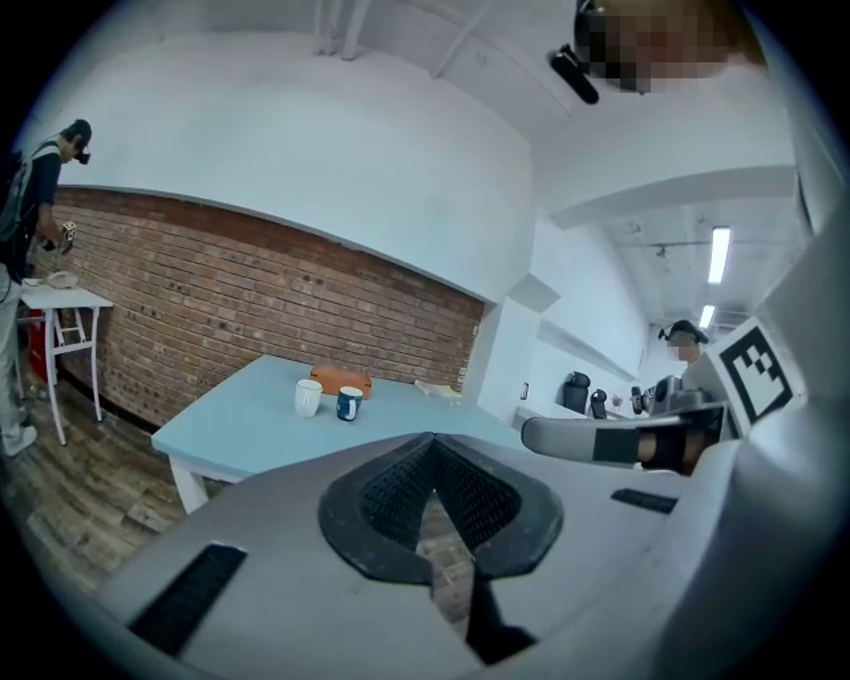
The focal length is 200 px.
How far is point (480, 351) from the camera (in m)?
1.322
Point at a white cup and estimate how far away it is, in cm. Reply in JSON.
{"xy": [307, 395], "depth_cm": 49.5}
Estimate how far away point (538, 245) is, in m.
1.103
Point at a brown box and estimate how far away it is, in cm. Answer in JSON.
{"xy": [341, 380], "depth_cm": 72.3}
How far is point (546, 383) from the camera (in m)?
1.844
